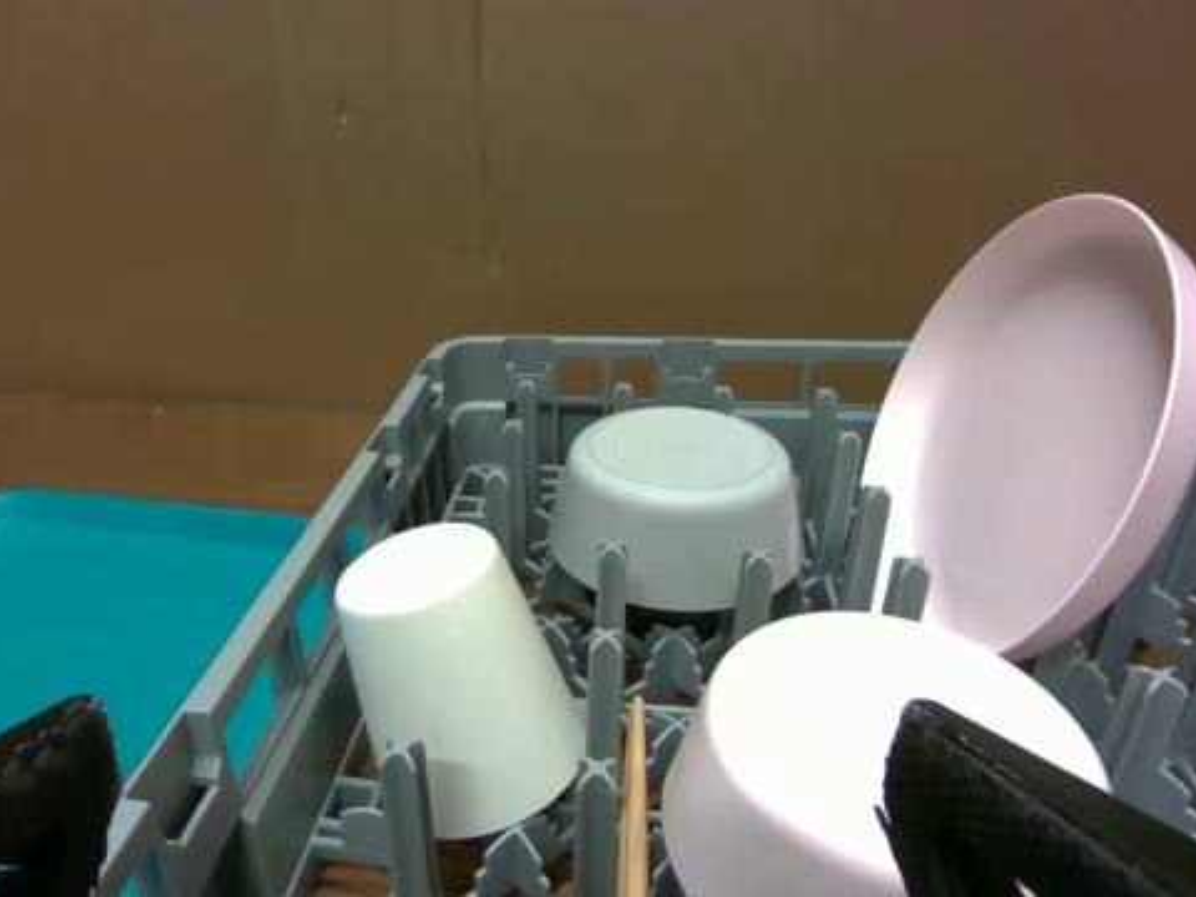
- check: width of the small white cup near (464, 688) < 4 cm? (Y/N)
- N
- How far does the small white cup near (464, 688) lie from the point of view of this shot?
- Approximately 24.8 cm
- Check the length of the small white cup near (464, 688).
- Approximately 9.9 cm
